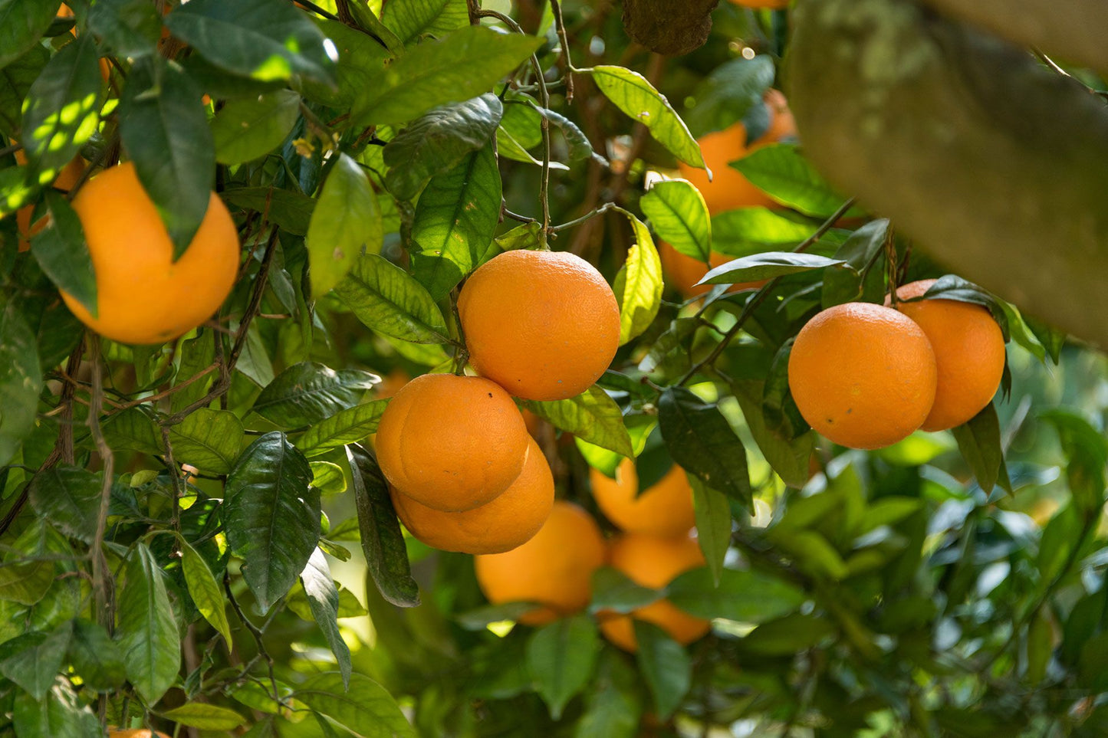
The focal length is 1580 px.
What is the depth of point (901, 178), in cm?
58.0
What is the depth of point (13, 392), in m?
0.705
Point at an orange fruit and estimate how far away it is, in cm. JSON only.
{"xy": [149, 263], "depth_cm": 69.2}
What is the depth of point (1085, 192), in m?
0.572
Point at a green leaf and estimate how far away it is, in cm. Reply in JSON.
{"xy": [169, 145], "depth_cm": 68.1}
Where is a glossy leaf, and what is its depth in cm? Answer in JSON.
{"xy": [271, 516], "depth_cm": 80.1}
